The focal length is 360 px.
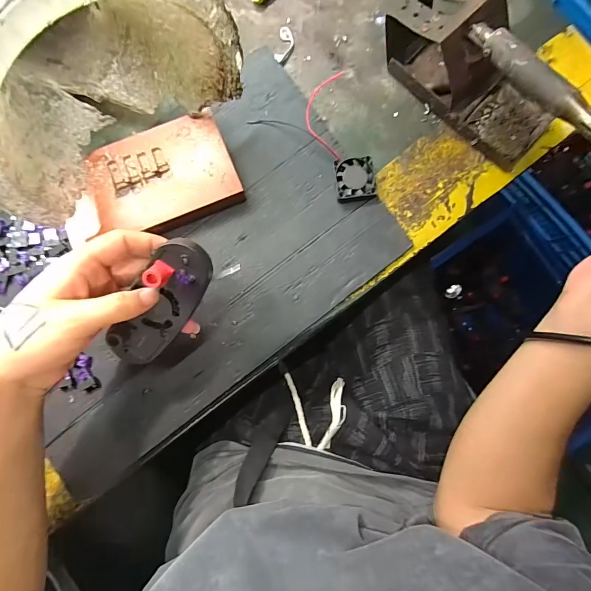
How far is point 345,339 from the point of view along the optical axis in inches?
17.22

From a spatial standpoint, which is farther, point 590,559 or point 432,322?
point 432,322

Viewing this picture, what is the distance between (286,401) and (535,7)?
20.09 inches

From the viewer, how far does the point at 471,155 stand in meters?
0.374

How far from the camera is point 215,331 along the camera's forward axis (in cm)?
34.8

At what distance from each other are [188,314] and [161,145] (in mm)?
176

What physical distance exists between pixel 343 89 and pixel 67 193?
11.34 inches

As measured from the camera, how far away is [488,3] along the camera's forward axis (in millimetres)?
305

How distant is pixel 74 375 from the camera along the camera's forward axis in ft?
1.112

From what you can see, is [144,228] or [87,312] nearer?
[87,312]

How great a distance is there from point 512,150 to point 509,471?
300mm

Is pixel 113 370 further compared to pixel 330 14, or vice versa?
pixel 330 14

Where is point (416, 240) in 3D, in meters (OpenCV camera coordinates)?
(0.122, -0.054, 0.363)

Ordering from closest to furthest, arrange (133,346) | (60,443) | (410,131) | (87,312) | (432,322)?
(87,312)
(133,346)
(60,443)
(410,131)
(432,322)

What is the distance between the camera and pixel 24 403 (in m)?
0.249

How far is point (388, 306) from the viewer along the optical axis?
1.353 feet

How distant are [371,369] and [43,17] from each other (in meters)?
0.389

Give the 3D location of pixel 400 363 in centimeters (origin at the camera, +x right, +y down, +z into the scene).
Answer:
(12.0, 7.9, 40.5)

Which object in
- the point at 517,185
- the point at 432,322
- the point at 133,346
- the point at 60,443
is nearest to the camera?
the point at 133,346

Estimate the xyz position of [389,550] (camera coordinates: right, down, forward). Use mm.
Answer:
(83, 225, 303)

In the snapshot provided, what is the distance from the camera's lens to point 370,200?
1.205 feet

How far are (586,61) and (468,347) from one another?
2.607ft

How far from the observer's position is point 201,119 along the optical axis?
35.4 centimetres
